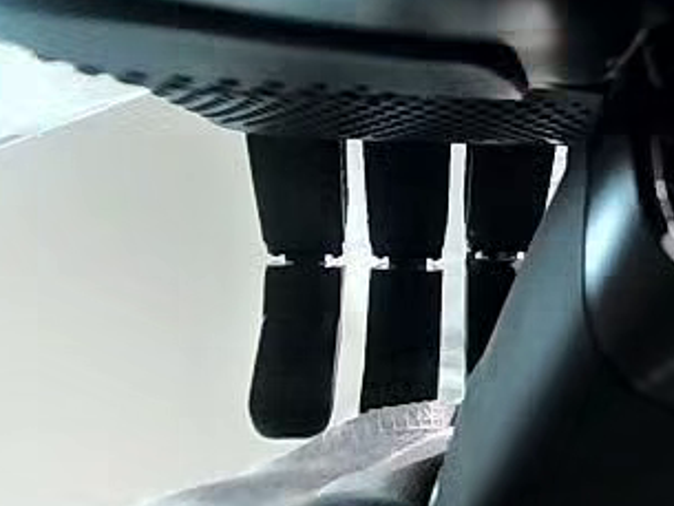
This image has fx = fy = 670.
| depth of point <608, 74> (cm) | 6.6 |
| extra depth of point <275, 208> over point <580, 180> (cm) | 8.0 |
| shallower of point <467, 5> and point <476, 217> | point <467, 5> |
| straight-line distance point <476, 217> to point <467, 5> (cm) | 9.1 |
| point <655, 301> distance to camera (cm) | 6.4 |
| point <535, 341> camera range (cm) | 8.0 |
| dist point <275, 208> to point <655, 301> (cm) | 10.2 |
